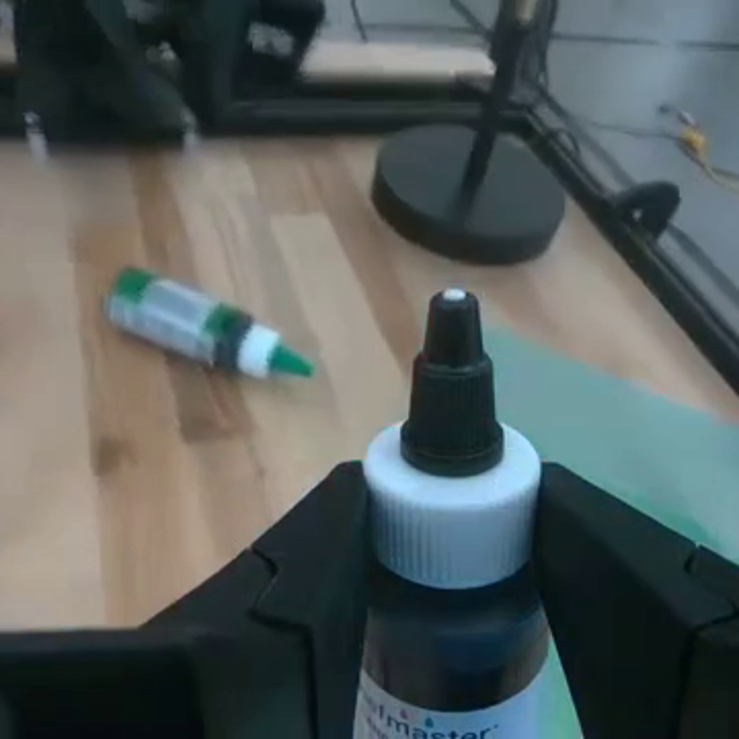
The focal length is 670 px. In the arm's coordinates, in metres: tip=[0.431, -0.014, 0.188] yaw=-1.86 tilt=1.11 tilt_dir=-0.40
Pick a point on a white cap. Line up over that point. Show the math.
White cap: at (450, 493)
Spot straight below the gripper: (450, 487)
Gap right in the image ~ -0.005 m
Gap up in the image ~ -0.011 m
Image right, in the arm's axes = (cos(yaw), sin(yaw)) = (cos(-1.86), sin(-1.86)) = (-0.285, -0.958)
Image up, in the arm's axes = (-sin(yaw), cos(yaw)) = (0.958, -0.285)
Move = gap right * image right + gap up * image up = -0.005 * (-0.285, -0.958) + (-0.011) * (0.958, -0.285) = (-0.009, 0.008) m
Goal = tip + move = (0.431, -0.014) + (-0.009, 0.008) = (0.422, -0.006) m
Distance to move = sqrt((-0.009)**2 + 0.008**2) = 0.012 m
Lined up already (within 0.02 m)? 0.012 < 0.02, so yes
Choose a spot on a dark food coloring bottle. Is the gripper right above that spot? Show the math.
Dark food coloring bottle: at (448, 596)
Spot straight below the gripper: (450, 487)
Gap right in the image ~ -0.003 m
Gap up in the image ~ -0.020 m
Image right, in the arm's axes = (cos(yaw), sin(yaw)) = (cos(-1.86), sin(-1.86)) = (-0.285, -0.958)
Image up, in the arm's axes = (-sin(yaw), cos(yaw)) = (0.958, -0.285)
Move = gap right * image right + gap up * image up = -0.003 * (-0.285, -0.958) + (-0.020) * (0.958, -0.285) = (-0.018, 0.009) m
Goal = tip + move = (0.431, -0.014) + (-0.018, 0.009) = (0.413, -0.005) m
Distance to move = sqrt((-0.018)**2 + 0.009**2) = 0.02012 m
Lined up (within 0.02 m)? 0.02012 >= 0.02, so no
